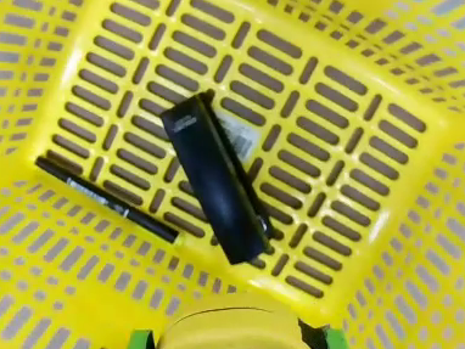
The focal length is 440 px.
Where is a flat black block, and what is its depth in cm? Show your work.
Pixel: (214, 176)
Opposite edges: (183, 101), (255, 259)
Apparent size = sqrt((255 - 183)**2 + (259 - 101)**2) = 174 px
Physical size ~ 11.1 cm
Distance from the camera = focal length * physical size / apparent size = 440 * 11.1 / 174 = 28.1 cm
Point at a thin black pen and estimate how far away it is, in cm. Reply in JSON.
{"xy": [105, 201], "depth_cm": 32.4}
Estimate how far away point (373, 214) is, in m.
0.324
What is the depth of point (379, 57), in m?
0.264
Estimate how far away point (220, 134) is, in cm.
30.6
